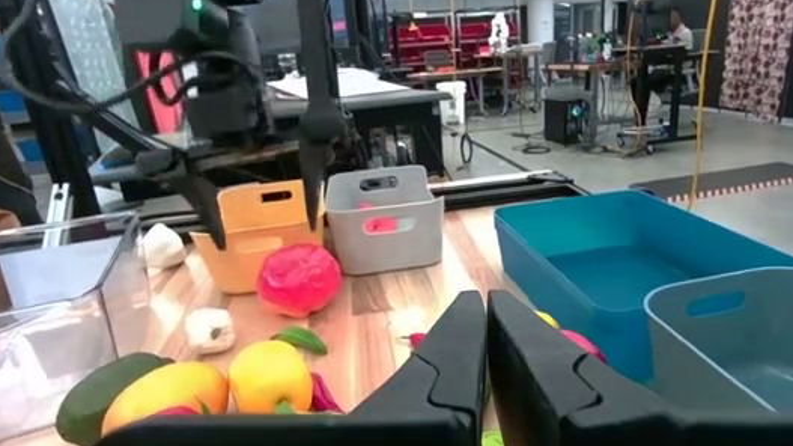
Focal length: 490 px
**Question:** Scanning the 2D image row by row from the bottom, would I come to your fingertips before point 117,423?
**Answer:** no

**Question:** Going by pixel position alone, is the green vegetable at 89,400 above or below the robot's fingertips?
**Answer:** below

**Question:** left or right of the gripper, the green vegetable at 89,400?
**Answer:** left

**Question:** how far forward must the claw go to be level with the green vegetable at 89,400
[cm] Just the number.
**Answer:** 15.6

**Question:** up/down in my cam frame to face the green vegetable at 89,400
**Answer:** down

